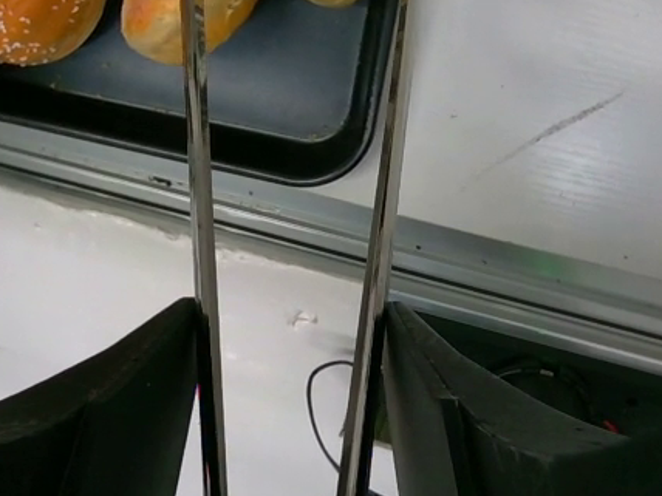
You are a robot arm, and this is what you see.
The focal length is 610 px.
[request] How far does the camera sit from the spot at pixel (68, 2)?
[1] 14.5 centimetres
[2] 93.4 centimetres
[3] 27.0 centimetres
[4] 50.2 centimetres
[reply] 3
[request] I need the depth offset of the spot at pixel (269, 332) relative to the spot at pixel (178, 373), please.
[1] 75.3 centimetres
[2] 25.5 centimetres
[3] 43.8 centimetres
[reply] 2
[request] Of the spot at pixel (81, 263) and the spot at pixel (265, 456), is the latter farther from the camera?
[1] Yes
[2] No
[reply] 1
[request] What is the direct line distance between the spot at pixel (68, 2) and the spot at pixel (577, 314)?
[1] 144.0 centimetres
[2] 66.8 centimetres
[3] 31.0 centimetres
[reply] 3
